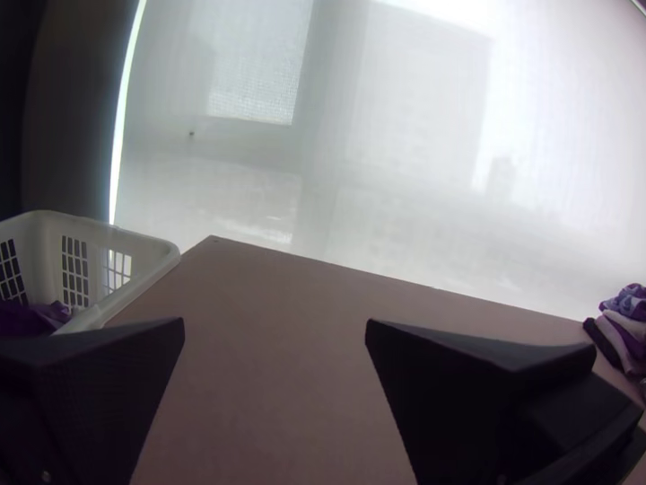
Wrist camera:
the spot at pixel 178,203 compared to the spot at pixel 30,279, nearer:
spot at pixel 30,279
the spot at pixel 312,424 compared to the spot at pixel 167,113, nearer:
spot at pixel 312,424
the spot at pixel 91,128 compared to the spot at pixel 109,189, nearer:
spot at pixel 91,128
the spot at pixel 241,203 camera range (inches):
26.3
